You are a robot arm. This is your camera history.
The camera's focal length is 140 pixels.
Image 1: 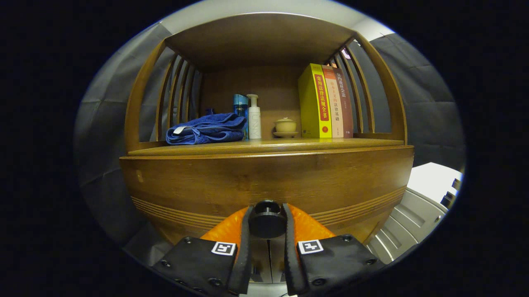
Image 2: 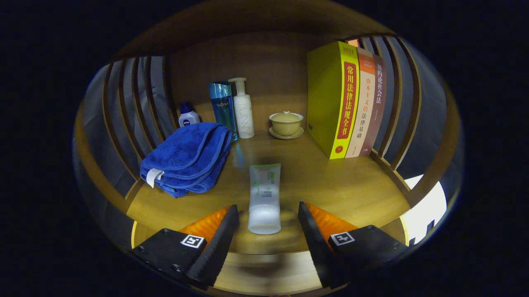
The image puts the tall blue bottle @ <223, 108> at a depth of 0.31 m.
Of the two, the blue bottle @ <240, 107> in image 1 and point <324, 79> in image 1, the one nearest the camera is point <324, 79> in image 1.
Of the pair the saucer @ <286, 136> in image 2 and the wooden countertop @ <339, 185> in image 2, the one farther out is the saucer.
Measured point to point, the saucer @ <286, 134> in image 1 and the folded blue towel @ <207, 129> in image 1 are 0.26 m apart.
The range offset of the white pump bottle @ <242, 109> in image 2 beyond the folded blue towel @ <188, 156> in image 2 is 0.11 m.
